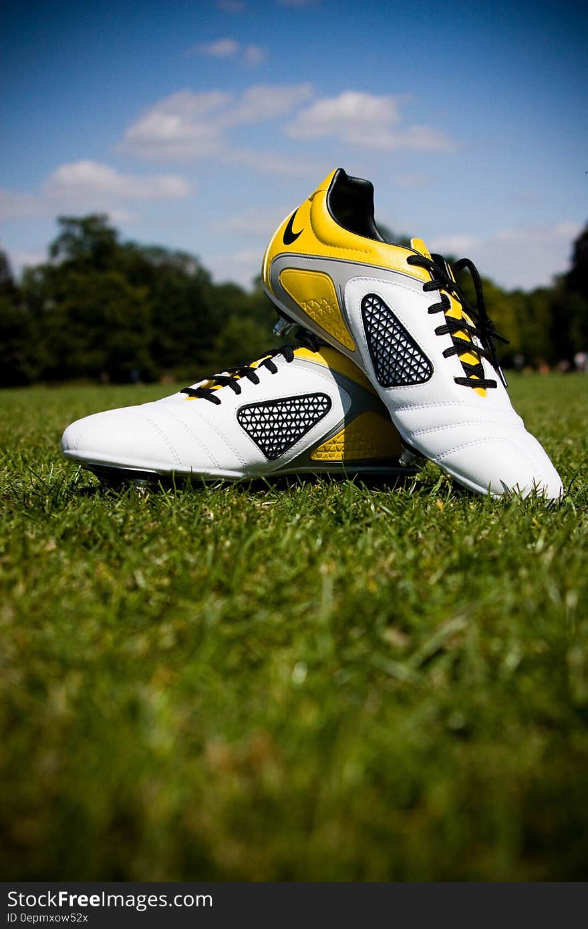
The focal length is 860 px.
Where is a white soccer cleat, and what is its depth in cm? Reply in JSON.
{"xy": [248, 424], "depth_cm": 67.8}
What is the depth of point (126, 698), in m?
0.371
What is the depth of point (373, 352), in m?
0.680
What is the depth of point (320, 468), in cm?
71.3
